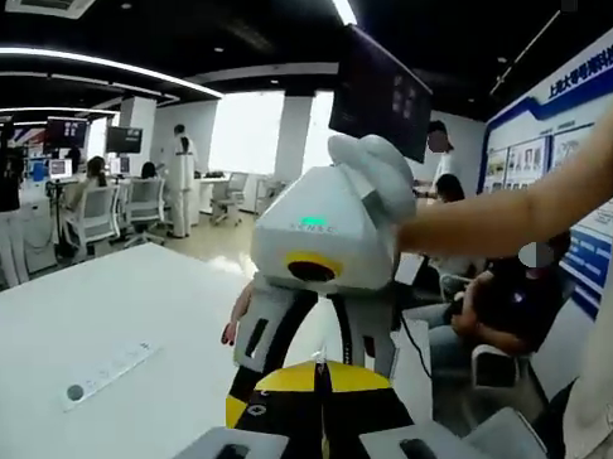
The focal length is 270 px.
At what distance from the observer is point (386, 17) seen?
203.6cm

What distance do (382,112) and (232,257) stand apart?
262.1 cm

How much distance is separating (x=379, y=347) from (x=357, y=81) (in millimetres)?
766

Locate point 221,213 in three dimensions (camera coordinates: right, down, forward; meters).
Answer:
(-1.484, -0.279, 4.485)

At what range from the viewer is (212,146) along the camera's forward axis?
5.373m

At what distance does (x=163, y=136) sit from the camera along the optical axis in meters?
5.702

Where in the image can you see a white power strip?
(109, 376)

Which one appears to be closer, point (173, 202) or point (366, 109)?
point (366, 109)

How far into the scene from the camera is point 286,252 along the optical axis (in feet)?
0.377

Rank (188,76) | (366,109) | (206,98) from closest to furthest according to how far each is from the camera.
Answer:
1. (366,109)
2. (188,76)
3. (206,98)

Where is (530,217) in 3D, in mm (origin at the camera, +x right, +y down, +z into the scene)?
(261, -17, 231)

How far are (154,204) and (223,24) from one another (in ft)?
8.017

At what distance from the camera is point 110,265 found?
0.805 meters

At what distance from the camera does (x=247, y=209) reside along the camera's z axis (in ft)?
17.001

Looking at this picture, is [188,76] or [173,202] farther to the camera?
[188,76]

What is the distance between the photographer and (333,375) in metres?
0.093

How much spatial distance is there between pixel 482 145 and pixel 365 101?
163.13 inches

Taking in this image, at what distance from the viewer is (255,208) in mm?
5141

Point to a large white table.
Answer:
(64, 313)
